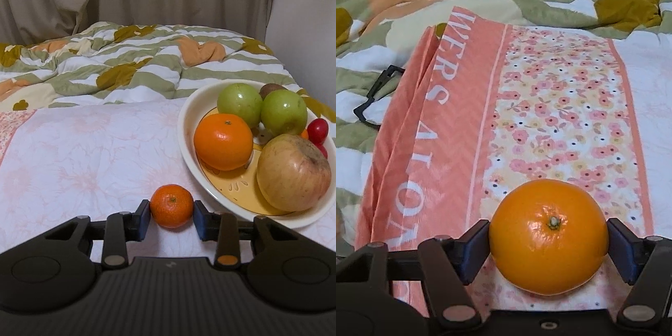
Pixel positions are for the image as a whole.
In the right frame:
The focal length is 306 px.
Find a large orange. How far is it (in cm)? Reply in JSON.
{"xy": [548, 235], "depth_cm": 12.5}
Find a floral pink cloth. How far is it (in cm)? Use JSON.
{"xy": [561, 117], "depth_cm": 22.7}
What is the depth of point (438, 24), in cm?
53.7
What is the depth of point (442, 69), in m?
0.25
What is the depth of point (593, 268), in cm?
13.3
